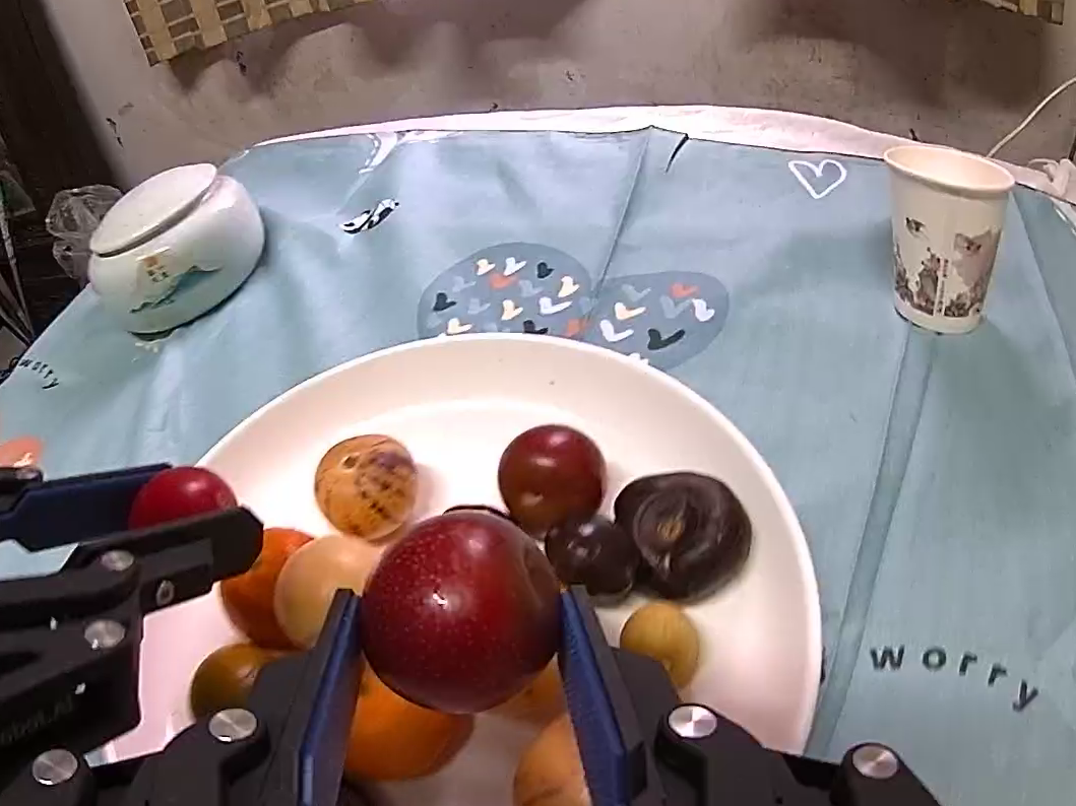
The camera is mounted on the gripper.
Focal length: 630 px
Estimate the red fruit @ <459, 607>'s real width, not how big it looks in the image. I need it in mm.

about 37 mm

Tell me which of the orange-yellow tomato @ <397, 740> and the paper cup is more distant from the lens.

the paper cup

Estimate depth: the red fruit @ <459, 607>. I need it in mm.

about 101 mm

